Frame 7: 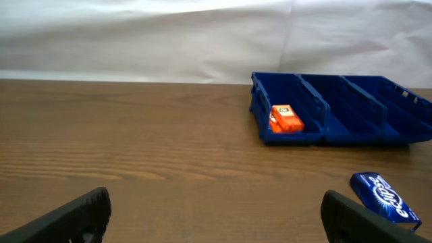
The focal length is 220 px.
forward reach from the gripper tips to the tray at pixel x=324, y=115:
27 cm
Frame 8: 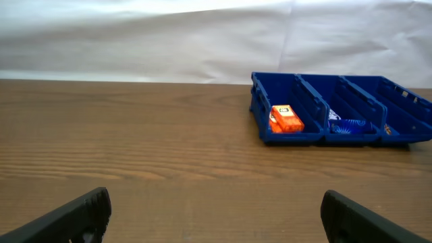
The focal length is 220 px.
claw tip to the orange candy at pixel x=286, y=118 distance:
32 cm
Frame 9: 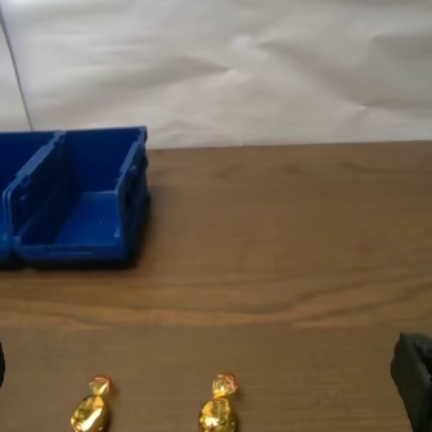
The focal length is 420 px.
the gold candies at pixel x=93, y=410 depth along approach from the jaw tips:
9 cm
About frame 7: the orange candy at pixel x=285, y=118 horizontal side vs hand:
right
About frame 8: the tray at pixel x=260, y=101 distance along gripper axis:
32 cm
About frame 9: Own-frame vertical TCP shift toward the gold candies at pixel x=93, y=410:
down
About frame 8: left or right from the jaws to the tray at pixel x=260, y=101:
right
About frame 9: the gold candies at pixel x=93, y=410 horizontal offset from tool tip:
7 cm left
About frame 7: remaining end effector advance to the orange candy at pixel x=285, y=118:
28 cm
